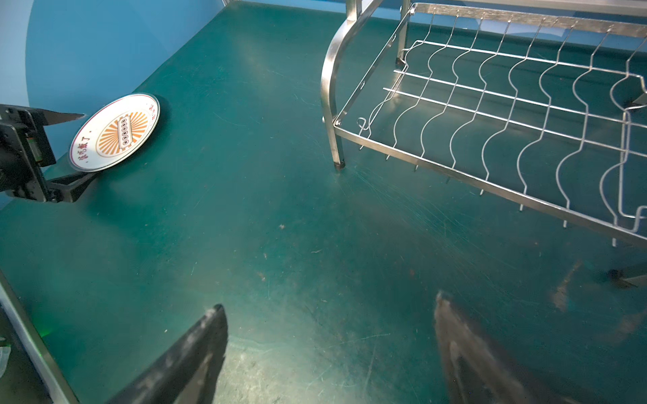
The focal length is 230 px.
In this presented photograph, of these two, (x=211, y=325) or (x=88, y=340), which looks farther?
(x=88, y=340)

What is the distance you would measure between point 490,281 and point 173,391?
279mm

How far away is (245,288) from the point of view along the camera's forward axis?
0.276 metres

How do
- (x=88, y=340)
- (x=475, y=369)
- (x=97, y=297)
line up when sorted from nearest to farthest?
(x=475, y=369) < (x=88, y=340) < (x=97, y=297)

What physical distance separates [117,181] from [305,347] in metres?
0.415

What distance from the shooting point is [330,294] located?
257 mm

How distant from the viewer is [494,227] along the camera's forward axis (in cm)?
26.0

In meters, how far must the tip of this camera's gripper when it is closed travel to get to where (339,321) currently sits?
0.173

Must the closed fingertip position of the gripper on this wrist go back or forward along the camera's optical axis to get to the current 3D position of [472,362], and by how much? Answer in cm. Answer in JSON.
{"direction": "back", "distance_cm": 2.3}

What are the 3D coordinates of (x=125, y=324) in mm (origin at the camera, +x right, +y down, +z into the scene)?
(-247, 163, 281)

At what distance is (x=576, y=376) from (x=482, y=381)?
0.233 metres

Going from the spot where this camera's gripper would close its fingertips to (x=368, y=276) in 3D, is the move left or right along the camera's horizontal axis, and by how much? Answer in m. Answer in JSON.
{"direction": "right", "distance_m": 0.050}

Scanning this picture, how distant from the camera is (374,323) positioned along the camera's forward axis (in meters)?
0.237

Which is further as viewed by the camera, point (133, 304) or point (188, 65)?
point (188, 65)

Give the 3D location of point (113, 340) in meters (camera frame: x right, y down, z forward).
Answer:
(-0.257, 0.177, 0.275)

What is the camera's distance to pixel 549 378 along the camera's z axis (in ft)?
0.647

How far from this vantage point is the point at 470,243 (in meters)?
0.256

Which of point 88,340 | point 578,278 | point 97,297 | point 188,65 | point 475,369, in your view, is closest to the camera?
point 475,369

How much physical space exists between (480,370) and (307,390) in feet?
0.704

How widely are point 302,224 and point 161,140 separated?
33.3 cm

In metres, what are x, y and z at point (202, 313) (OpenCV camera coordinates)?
(-0.147, 0.145, 0.271)

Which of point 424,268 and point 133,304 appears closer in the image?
point 424,268

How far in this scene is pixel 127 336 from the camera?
27.4 centimetres

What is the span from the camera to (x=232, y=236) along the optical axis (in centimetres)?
31.1

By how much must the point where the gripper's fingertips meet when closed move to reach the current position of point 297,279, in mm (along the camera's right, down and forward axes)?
(-32, 55, 176)

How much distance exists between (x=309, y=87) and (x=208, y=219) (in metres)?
0.275

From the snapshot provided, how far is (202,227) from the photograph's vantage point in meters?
0.326
